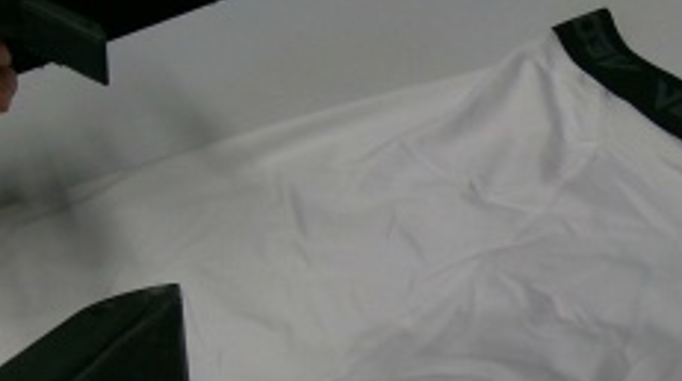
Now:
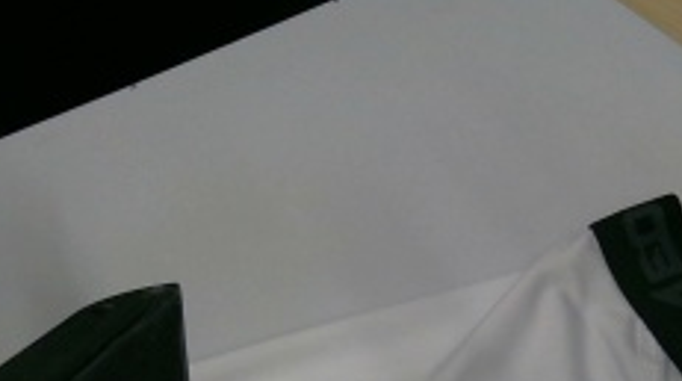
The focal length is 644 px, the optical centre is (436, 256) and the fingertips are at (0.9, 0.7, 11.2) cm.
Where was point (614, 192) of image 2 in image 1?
[566, 10]
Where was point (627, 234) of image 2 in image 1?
[576, 31]
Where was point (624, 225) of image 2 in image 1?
[574, 27]
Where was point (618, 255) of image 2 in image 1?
[571, 43]
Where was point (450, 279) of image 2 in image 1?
[448, 69]
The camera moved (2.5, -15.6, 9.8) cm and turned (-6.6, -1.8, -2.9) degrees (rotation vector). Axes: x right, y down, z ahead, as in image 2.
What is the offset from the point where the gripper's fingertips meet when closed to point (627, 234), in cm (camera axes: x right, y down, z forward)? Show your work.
In image 1: (576, 31)
Lens distortion: small
Without the rotation = (576, 31) rotated by (6.6, 1.8, 2.9) degrees = (619, -50)
Parallax in y = -50 - 234 = -284 px
Pixels from centre = -50 - 256 = -306 px
Depth = (focal length · move down - pixels from centre · move ahead) / parallax = (644 · (-15.6) - (-306) · 9.8) / (-284) = (-10046.4 - (-2998.8)) / (-284) = -7047.6 / (-284) = 24.8 cm
Right of the camera = (x - centre x) · depth / focal length = (627 - 436) · 24.8 / 644 = 7.4 cm
Down from the camera = (y - centre y) · depth / focal length = (234 - 256) · 24.8 / 644 = -0.8 cm
From the fingertips = (right, down, depth) - fingertips = (7.4, -0.8, 24.8) - (0.9, 0.7, 11.2) = (6.5, -1.5, 13.6) cm
If I closed now, would that point be between the fingertips? no
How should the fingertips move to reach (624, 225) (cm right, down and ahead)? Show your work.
In image 1: (574, 27)
Lens distortion: small
Without the rotation = (574, 27) rotated by (6.6, 1.8, 2.9) degrees = (617, -54)
Parallax in y = -54 - 225 = -279 px
Pixels from centre = -54 - 256 = -310 px
Depth = (focal length · move down - pixels from centre · move ahead) / parallax = (644 · (-15.6) - (-310) · 9.8) / (-279) = (-10046.4 - (-3038)) / (-279) = -7008.4 / (-279) = 25.1 cm
Right of the camera = (x - centre x) · depth / focal length = (624 - 436) · 25.1 / 644 = 7.3 cm
Down from the camera = (y - centre y) · depth / focal length = (225 - 256) · 25.1 / 644 = -1.2 cm
From the fingertips = (right, down, depth) - fingertips = (7.3, -1.2, 25.1) - (0.9, 0.7, 11.2) = (6.4, -1.9, 13.9) cm
If I closed now, would that point be between the fingertips? no
